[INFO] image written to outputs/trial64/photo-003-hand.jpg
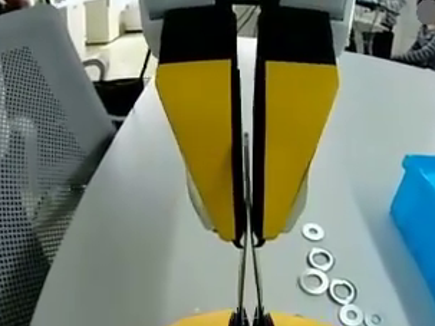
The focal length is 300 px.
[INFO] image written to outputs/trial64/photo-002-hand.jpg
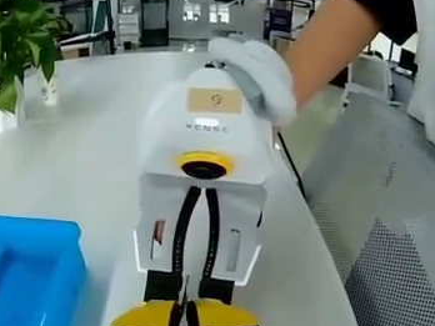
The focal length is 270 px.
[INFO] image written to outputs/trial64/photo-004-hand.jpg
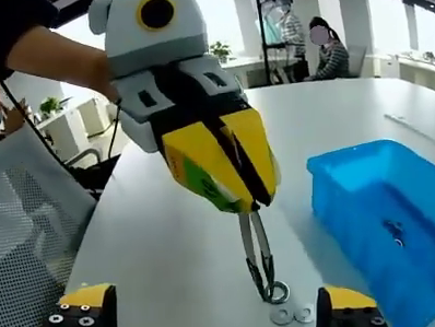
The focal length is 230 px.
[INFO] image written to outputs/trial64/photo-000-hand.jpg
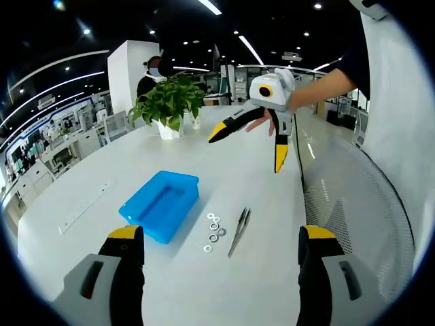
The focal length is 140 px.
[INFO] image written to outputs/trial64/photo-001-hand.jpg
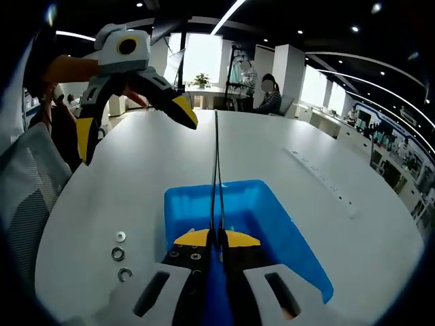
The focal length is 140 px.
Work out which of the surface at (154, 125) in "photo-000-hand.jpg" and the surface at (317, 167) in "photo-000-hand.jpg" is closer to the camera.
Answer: The surface at (317, 167) in "photo-000-hand.jpg".
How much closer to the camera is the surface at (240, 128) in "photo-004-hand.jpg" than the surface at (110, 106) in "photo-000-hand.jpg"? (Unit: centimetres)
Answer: 403.2 cm.
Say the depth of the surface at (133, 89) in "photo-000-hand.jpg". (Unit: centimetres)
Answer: About 239.4 cm.
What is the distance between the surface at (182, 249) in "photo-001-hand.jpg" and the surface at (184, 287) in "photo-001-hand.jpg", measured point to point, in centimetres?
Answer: About 3.3 cm.
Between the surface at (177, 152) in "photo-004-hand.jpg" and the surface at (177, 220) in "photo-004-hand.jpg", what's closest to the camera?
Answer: The surface at (177, 152) in "photo-004-hand.jpg".
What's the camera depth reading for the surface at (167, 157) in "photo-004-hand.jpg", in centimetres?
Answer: About 11.0 cm.
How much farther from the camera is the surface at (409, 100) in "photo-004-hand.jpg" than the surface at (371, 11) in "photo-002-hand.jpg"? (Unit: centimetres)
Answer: 27.5 cm.
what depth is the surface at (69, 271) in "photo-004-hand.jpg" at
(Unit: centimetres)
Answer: About 20.7 cm.
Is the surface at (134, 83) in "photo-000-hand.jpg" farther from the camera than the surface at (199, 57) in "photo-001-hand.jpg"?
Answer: Nope.
